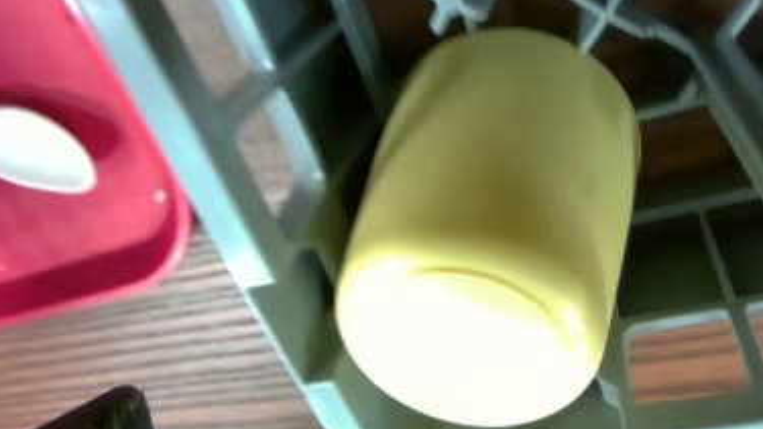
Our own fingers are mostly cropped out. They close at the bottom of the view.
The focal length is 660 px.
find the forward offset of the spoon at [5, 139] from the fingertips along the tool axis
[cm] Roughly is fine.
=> 15 centimeters
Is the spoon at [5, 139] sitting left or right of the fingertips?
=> Left
